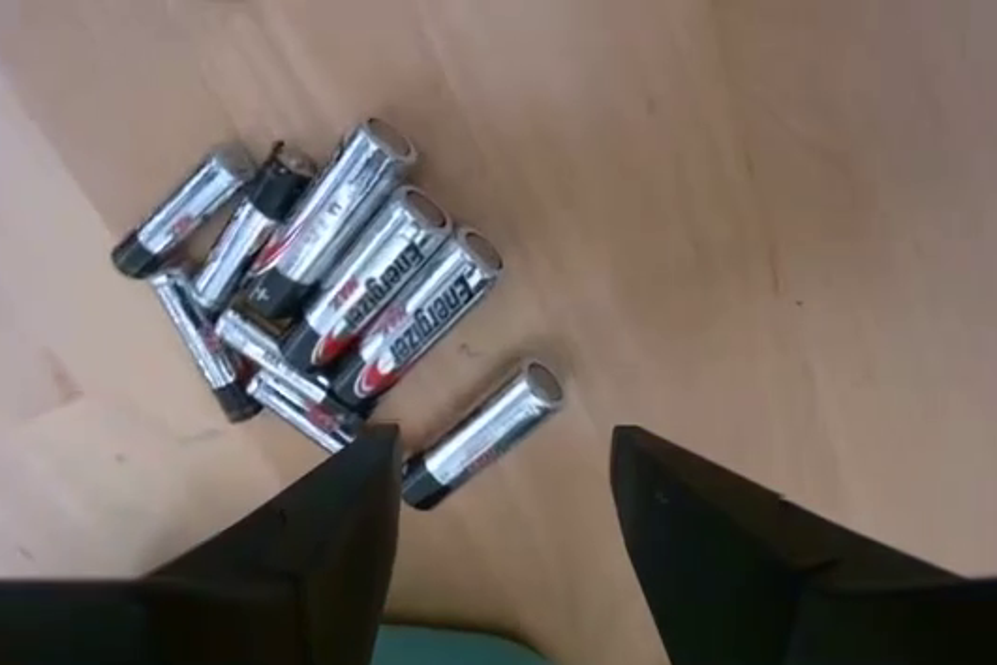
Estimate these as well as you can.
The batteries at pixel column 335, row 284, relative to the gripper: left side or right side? left
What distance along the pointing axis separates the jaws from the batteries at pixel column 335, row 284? approx. 0.029 metres
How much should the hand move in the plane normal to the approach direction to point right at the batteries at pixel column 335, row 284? 0.038 metres to the left and 0.023 metres up
